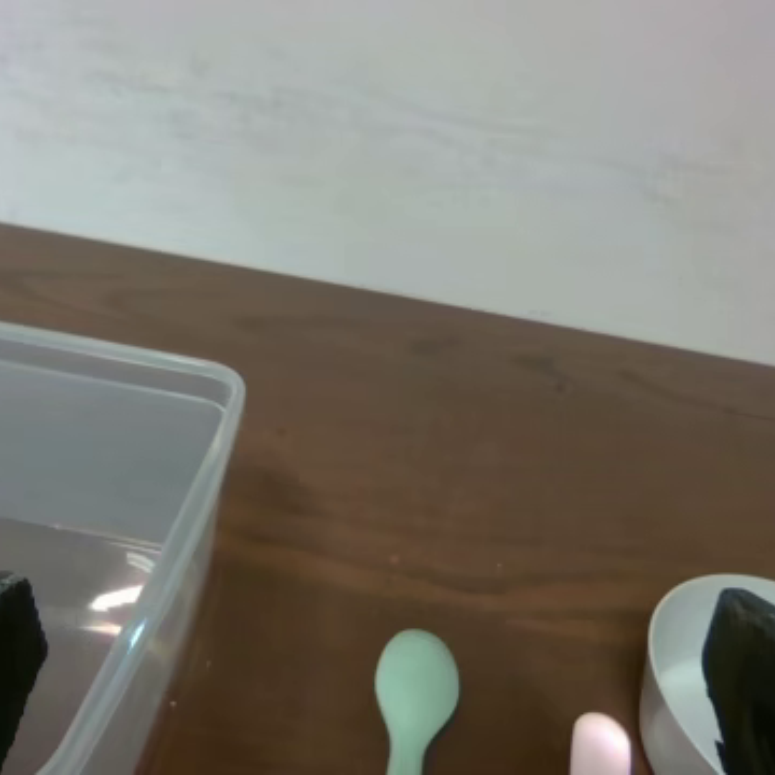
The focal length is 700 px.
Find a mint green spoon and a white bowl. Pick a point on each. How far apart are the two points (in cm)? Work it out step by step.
Mint green spoon: at (418, 674), depth ~ 27.9 cm
White bowl: at (681, 735), depth ~ 23.5 cm
Difference in the image plane ~ 8.6 cm
Depth difference = 27.9 - 23.5 = 4.4 cm
Distance = sqrt(difference in the image plane**2 + depth difference**2) = sqrt(8.6**2 + 4.4**2) = 9.7 cm
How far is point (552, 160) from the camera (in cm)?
54.0
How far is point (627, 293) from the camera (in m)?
0.587
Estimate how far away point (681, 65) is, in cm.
49.7
